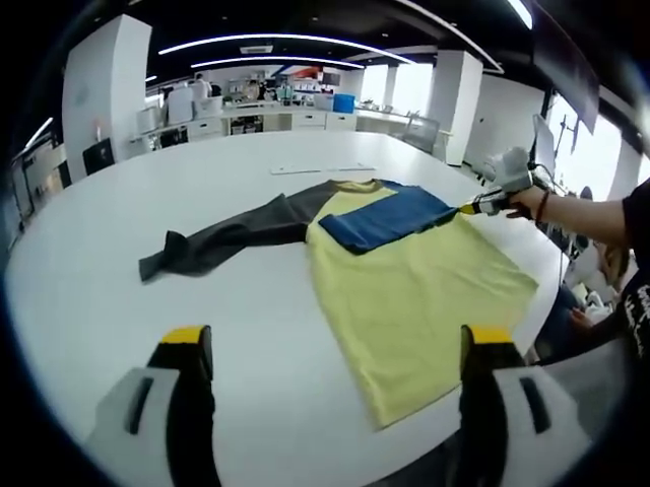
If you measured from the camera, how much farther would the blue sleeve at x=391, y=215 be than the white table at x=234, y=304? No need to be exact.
Approximately 17 cm

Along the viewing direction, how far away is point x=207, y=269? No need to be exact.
Approximately 25 cm

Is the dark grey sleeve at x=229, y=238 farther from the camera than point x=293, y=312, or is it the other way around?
The dark grey sleeve at x=229, y=238

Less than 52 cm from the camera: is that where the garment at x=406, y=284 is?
Yes

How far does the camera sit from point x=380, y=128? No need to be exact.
Approximately 287 cm

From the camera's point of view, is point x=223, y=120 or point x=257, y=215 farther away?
Point x=223, y=120

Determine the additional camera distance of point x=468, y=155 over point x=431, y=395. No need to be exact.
Approximately 379 cm

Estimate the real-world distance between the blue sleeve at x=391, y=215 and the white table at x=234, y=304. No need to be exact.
Approximately 30 cm

